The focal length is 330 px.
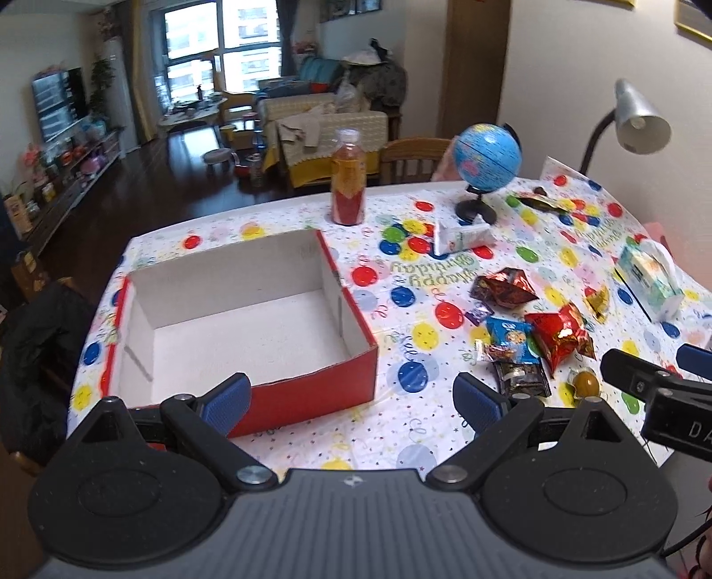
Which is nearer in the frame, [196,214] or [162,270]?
[162,270]

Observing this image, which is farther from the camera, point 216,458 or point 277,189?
point 277,189

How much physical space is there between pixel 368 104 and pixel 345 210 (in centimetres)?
176.6

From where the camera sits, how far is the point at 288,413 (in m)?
0.327

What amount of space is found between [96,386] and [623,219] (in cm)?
115.4

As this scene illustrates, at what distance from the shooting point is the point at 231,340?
43.8cm

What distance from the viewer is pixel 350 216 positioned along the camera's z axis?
63.3 centimetres

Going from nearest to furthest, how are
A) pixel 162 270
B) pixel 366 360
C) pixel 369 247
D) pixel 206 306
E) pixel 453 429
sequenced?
pixel 366 360 → pixel 453 429 → pixel 162 270 → pixel 206 306 → pixel 369 247

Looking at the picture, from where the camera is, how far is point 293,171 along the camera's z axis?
80.42 inches

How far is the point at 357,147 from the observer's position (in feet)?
1.829

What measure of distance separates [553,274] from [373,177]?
1861mm

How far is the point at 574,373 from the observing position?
0.379 m

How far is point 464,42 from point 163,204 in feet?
8.598

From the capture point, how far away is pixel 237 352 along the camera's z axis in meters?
0.424

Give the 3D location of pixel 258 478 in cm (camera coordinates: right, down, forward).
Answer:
(-1.9, 3.7, 5.8)

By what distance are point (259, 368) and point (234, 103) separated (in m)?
4.557

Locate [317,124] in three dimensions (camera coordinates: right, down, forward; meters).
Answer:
(-0.213, -1.062, 1.859)

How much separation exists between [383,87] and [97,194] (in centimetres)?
295.1

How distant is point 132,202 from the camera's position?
7.802 ft

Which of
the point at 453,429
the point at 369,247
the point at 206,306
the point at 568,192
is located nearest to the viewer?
the point at 453,429

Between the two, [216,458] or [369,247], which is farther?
[369,247]

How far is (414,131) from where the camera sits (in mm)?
2207

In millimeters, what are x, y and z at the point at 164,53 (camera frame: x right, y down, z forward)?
(-2680, -3475, 3227)
